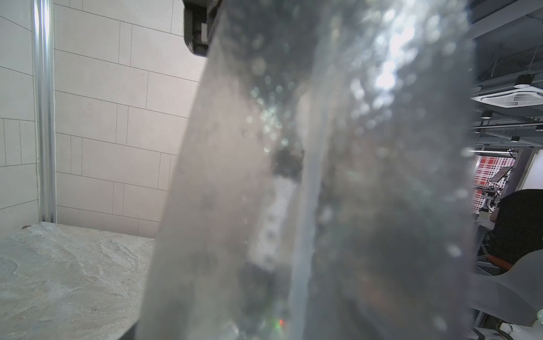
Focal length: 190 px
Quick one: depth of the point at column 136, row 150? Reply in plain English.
From the viewpoint of this photo, the point at column 136, row 150 is 65.4 centimetres away.
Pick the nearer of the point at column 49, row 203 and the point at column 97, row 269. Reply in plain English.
Out of the point at column 49, row 203 and the point at column 97, row 269, closest to the camera is the point at column 97, row 269.
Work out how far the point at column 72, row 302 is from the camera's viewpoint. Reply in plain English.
The camera is separated from the point at column 72, row 302 by 40.9 centimetres.
